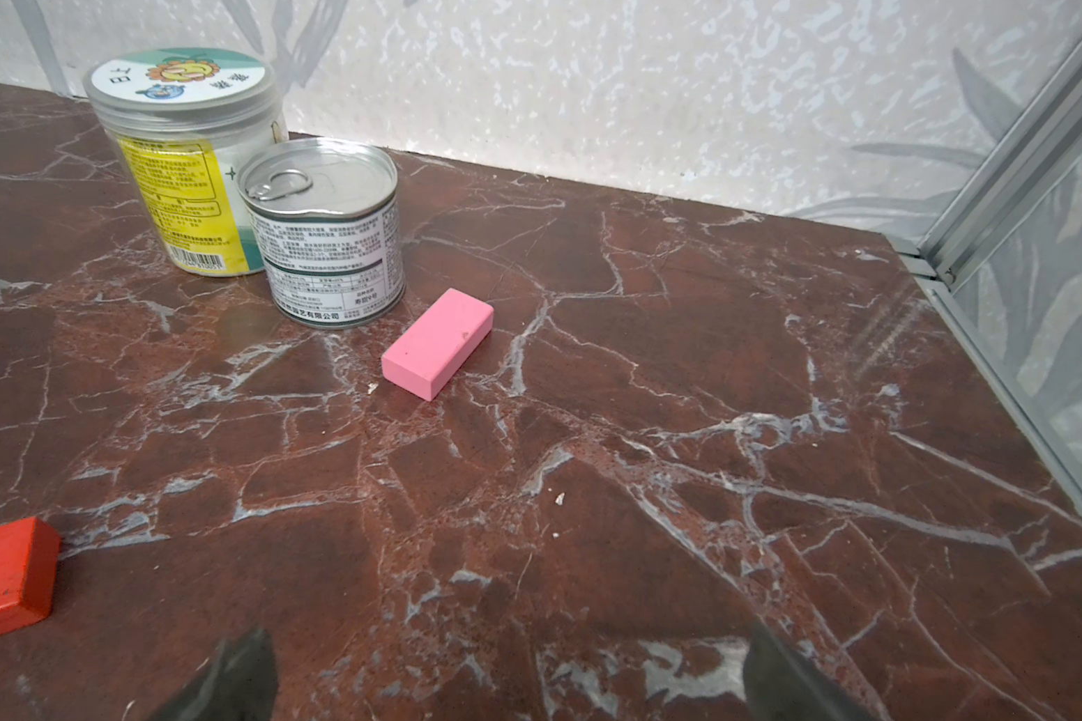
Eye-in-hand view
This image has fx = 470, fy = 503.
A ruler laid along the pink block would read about 61 mm.
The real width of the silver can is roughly 65 mm.
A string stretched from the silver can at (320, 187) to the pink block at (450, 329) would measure 87 mm.
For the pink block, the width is 32 mm.
